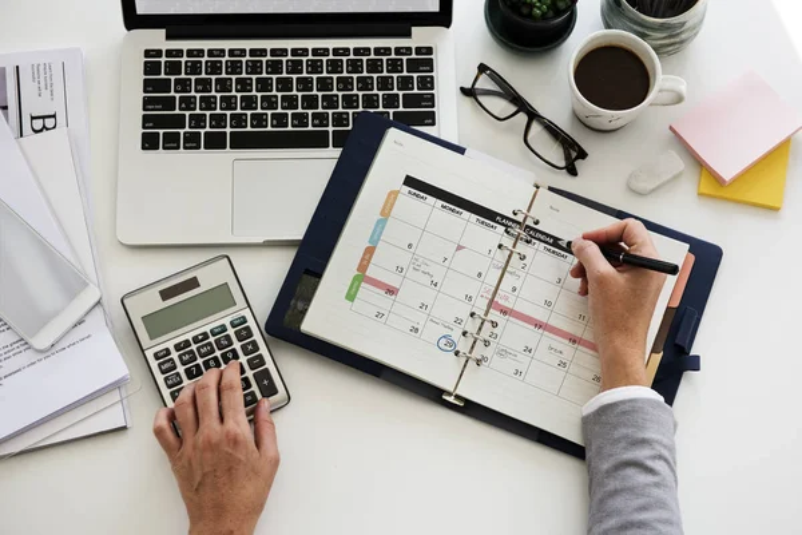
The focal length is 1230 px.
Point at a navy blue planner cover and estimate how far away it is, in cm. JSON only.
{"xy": [337, 221], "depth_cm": 113.4}
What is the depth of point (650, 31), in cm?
115.2
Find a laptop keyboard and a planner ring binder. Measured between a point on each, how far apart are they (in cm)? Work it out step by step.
Laptop keyboard: at (281, 95), depth: about 116.3 cm
Planner ring binder: at (496, 289), depth: about 112.1 cm
Gap across the image: about 27.0 cm
Depth gap = 116.3 - 112.1 = 4.2 cm
Straight-line distance = sqrt(gap across the image^2 + depth gap^2) = sqrt(27.0^2 + 4.2^2) = 27.3 cm
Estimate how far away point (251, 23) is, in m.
1.174
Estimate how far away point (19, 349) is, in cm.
110.4
